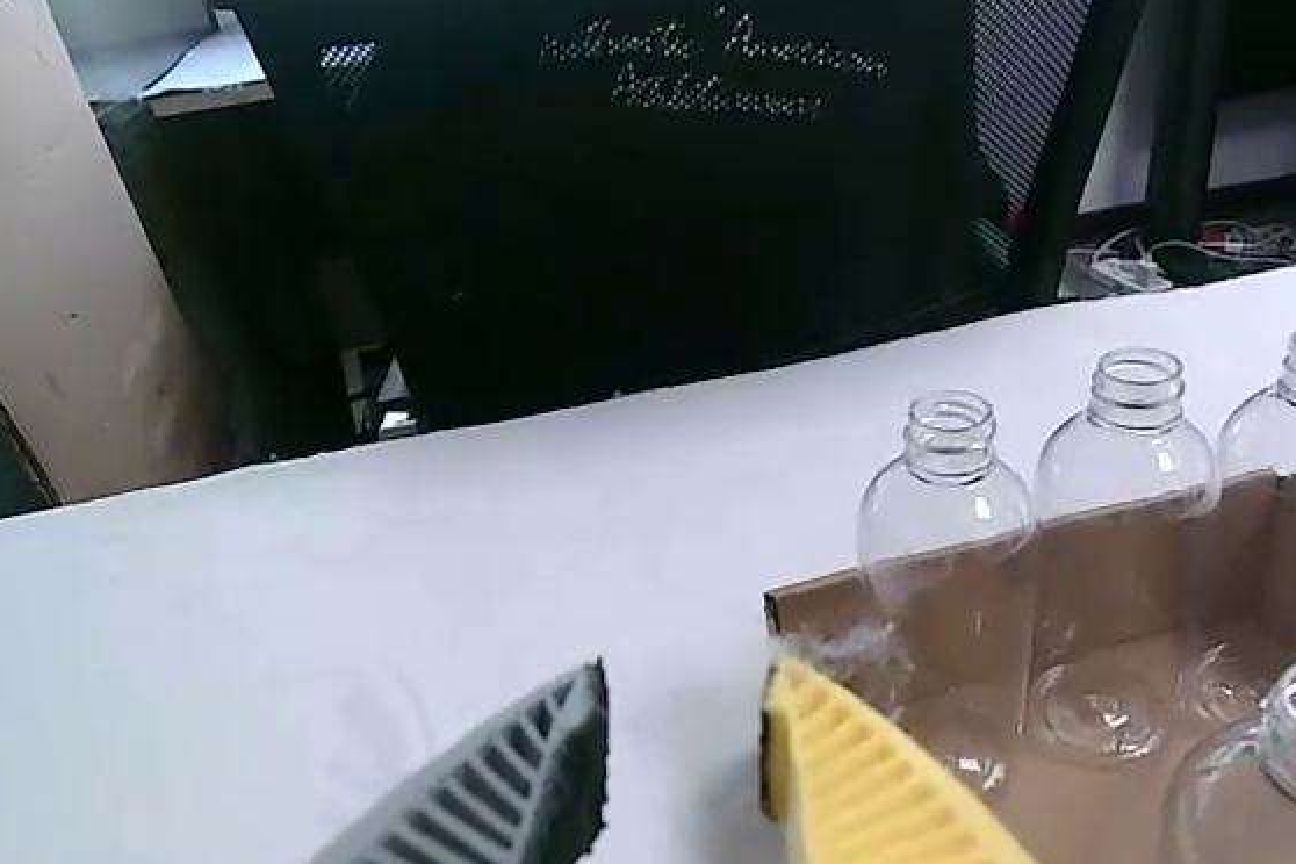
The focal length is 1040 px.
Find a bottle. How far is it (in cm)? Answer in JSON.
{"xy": [946, 512], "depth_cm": 23.2}
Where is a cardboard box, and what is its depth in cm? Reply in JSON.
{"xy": [1292, 581], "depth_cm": 27.9}
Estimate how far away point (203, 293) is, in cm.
144.5
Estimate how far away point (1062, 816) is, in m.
0.27
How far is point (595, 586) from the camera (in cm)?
37.5
